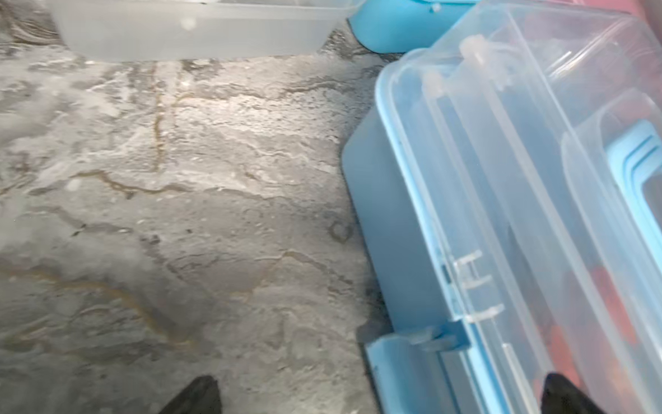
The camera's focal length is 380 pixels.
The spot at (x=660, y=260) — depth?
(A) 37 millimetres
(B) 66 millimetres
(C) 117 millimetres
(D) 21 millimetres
(C)
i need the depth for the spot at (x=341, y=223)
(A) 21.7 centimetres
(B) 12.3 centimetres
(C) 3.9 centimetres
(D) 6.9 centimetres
(A)
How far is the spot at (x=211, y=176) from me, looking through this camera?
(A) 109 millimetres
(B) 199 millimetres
(B)
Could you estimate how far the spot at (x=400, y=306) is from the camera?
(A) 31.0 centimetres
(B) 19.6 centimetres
(B)
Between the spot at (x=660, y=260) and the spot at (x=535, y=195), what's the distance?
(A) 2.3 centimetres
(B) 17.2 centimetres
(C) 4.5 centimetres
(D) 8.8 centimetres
(C)
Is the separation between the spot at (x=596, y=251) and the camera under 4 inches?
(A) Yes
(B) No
(B)
